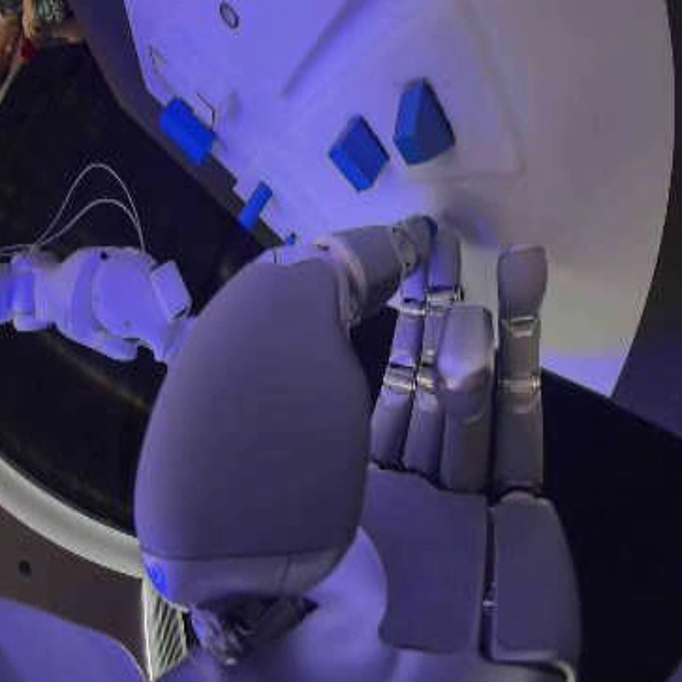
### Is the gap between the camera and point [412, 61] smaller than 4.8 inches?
yes

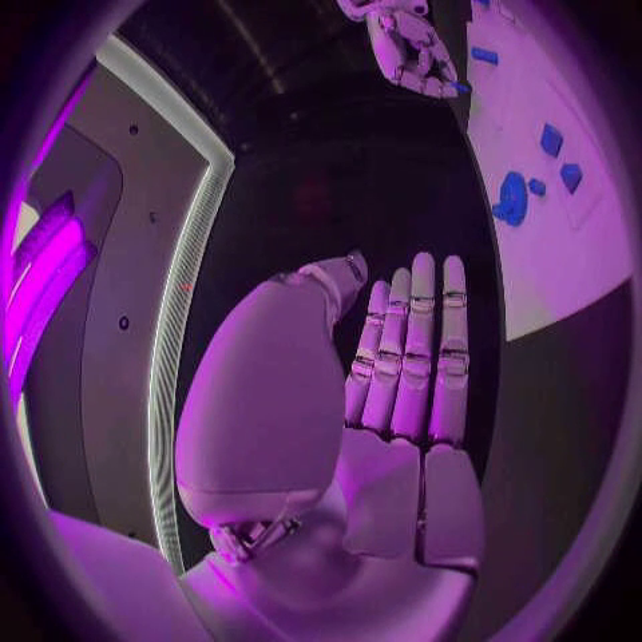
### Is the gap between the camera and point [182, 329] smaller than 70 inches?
yes

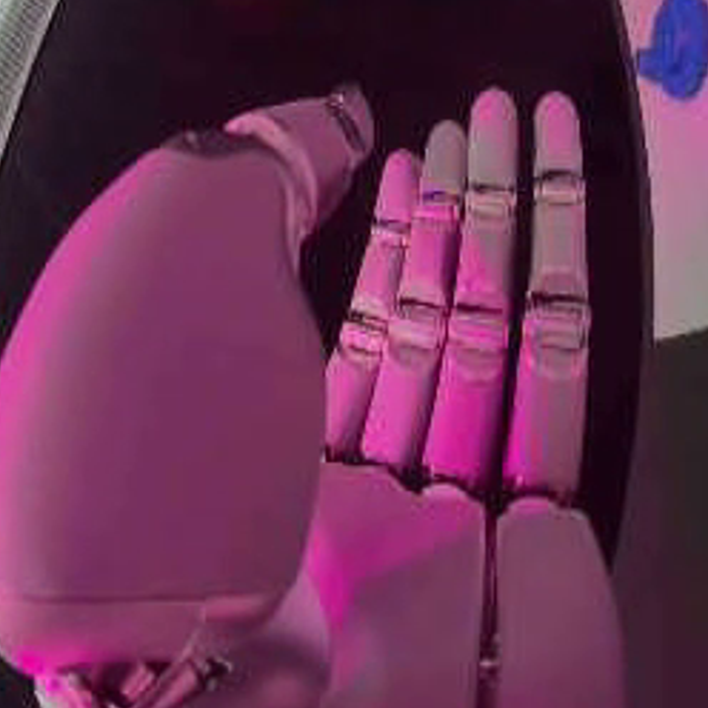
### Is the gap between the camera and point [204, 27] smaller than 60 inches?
yes

